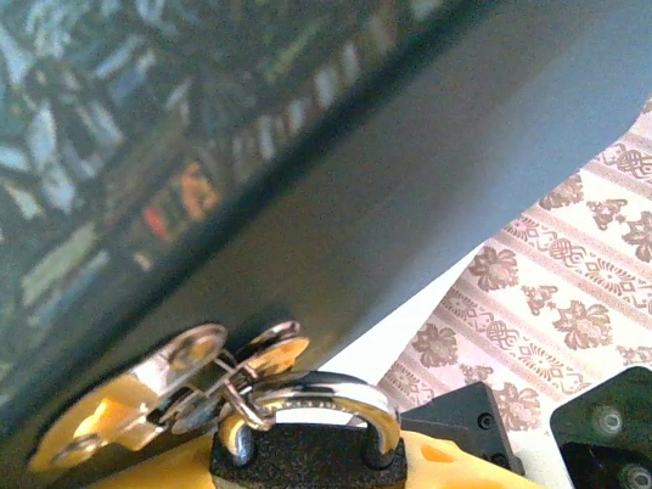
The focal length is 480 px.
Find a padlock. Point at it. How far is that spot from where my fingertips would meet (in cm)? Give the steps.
Where the fingertips would meet: at (307, 460), depth ≈ 9.4 cm
Padlock: at (296, 483), depth ≈ 7.2 cm
Forward = object depth - fingertip depth = 7.2 - 9.4 = -2.2 cm
Right of the fingertips ≈ -0.2 cm
Down from the fingertips ≈ -0.4 cm
Straight-line distance = √(forward² + right² + down²) = √((-2.2)² + (-0.2)² + (-0.4)²) = 2.2 cm
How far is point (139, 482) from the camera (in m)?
0.073
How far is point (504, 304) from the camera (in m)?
0.672
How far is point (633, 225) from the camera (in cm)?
61.0
